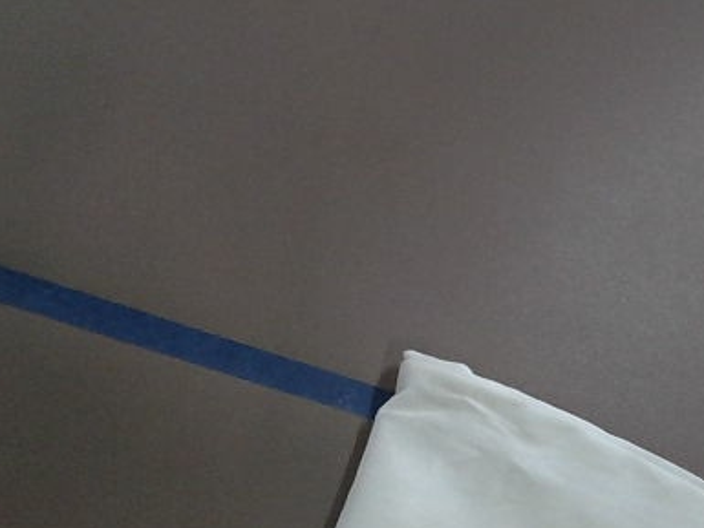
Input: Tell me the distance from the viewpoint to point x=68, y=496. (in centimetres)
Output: Roughly 22.5 centimetres
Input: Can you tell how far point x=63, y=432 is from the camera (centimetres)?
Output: Roughly 23.1 centimetres
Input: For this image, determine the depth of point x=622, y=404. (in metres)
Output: Roughly 0.255 metres
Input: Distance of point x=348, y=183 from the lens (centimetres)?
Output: Roughly 27.4 centimetres
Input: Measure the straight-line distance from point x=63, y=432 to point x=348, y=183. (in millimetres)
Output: Roughly 112 millimetres
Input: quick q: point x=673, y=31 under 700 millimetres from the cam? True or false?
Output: True
